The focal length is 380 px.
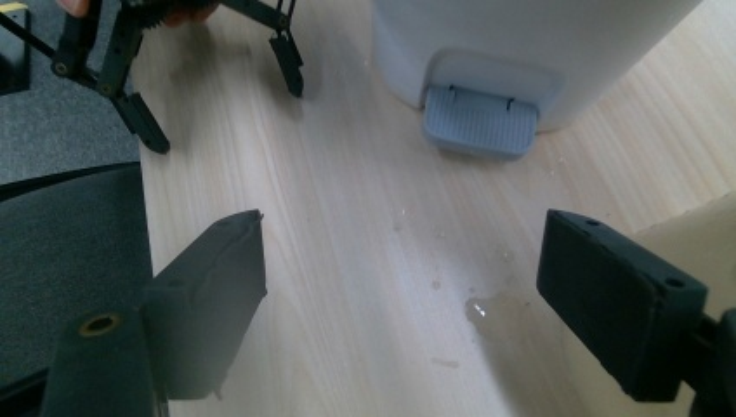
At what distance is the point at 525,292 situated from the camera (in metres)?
0.22

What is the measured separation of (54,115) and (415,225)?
1.24 m

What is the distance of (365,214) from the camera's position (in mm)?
240

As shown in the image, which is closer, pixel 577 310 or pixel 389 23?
pixel 577 310

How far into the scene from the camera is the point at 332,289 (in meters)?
0.22

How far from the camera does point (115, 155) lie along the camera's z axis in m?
1.00

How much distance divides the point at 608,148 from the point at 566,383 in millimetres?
156

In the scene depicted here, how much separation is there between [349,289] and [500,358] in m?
0.09

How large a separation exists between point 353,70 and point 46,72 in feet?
4.16

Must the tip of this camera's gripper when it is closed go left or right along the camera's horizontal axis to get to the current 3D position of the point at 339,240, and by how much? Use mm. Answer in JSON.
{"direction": "left", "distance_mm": 26}

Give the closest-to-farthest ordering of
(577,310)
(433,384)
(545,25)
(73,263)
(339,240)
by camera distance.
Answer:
(577,310) < (545,25) < (433,384) < (339,240) < (73,263)

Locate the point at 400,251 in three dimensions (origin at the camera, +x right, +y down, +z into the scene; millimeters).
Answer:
(20, 26, 232)

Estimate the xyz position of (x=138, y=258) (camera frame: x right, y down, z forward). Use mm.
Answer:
(-184, 40, 301)

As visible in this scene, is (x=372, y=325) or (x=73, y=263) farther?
(x=73, y=263)

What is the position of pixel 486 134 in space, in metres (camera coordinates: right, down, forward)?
(0.072, -0.044, 0.227)

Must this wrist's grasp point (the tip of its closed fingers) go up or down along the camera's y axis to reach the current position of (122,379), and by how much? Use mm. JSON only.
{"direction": "down", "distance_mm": 17}

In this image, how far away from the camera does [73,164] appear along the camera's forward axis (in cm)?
99.1

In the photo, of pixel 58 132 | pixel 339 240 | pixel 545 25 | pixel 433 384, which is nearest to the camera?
pixel 545 25

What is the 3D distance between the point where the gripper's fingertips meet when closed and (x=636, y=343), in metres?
0.06

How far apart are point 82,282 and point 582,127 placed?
1.266ft

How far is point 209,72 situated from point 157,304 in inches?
10.25

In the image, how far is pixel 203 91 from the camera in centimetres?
27.4

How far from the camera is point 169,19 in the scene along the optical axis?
23.6 cm

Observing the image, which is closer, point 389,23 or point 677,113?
point 389,23

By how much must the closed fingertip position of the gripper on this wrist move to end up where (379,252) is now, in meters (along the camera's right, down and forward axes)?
(-0.002, 0.021, 0.119)

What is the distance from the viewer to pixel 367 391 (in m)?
0.20

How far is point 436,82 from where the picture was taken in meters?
0.24
